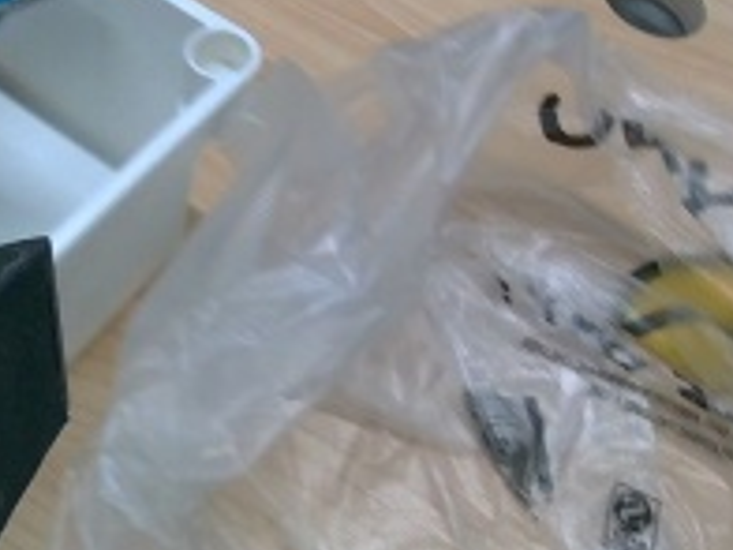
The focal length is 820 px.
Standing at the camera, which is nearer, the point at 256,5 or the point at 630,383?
the point at 630,383

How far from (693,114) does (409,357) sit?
0.116m

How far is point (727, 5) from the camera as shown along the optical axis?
1.239 ft

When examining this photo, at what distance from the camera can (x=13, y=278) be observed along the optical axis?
0.269 ft

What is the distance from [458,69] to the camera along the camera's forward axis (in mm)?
186

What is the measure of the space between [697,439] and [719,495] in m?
0.017

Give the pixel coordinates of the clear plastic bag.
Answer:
(529,334)

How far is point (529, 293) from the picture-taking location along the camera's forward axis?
269mm

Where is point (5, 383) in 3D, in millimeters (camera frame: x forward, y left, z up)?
(81, 36, -11)

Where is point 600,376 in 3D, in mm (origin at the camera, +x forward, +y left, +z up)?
(263, -74, -32)

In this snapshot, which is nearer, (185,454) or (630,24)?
(185,454)

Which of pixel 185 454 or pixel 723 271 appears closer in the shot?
pixel 185 454

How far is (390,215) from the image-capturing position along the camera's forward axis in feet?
0.587

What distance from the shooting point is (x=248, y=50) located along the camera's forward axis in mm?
205

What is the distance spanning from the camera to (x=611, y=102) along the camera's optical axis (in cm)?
25.1

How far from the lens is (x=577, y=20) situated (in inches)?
8.02

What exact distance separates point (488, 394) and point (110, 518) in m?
0.129

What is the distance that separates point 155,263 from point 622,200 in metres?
0.148
